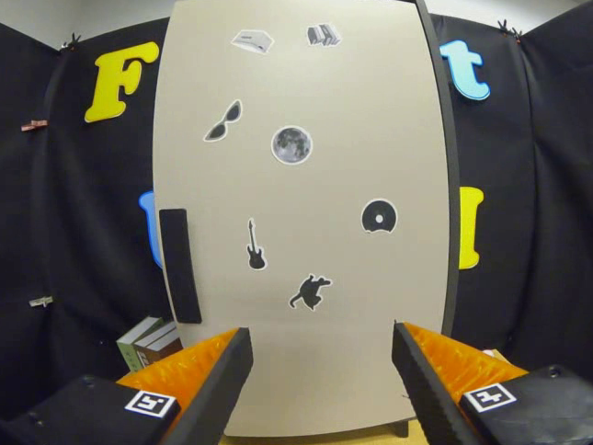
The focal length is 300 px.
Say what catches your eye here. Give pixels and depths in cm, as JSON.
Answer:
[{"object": "shut cabinet door", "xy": [301, 211], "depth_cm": 34.2}]

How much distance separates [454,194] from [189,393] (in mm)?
383

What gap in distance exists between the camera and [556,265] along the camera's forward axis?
83.7 cm

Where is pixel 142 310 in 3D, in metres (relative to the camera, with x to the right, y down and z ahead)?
(-0.522, 0.344, 0.889)

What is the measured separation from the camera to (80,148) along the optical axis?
2.833 feet

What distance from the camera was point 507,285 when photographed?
1004 millimetres

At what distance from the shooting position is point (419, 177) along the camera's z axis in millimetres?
351

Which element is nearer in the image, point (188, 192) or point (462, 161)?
point (188, 192)

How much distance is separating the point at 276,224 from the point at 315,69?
0.734ft

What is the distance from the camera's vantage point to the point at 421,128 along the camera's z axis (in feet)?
1.135

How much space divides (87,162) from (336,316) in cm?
101.3

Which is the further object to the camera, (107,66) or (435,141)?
(107,66)

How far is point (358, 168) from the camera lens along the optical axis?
343 mm

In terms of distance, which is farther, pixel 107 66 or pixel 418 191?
pixel 107 66

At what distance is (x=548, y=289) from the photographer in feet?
2.844

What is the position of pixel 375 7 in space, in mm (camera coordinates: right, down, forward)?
(109, -362, 324)

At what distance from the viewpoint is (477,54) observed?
89.9cm

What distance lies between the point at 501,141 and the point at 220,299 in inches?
45.98
